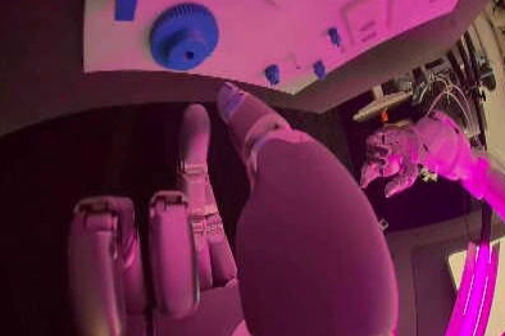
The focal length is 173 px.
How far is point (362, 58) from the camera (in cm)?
27.3
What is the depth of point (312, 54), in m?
0.231
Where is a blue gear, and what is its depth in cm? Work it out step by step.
Pixel: (182, 37)
Edge pixels: (183, 4), (183, 70)
Size in the image = 70 - 4 = 66 px
True size ≈ 4.7 cm
Depth = focal length × true size / size in the image = 173 × 4.7 / 66 = 12.3 cm
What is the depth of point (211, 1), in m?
0.108
